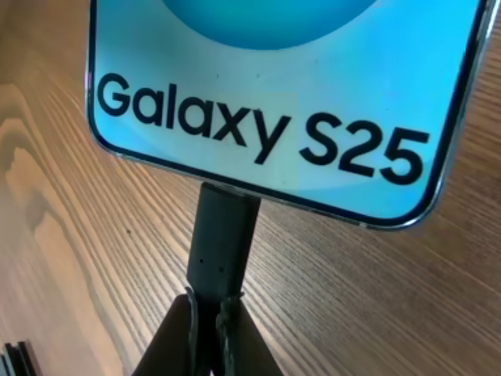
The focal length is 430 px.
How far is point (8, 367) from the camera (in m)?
0.392
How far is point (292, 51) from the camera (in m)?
0.069
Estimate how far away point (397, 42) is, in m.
0.062
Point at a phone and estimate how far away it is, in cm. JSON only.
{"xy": [288, 36], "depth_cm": 6.9}
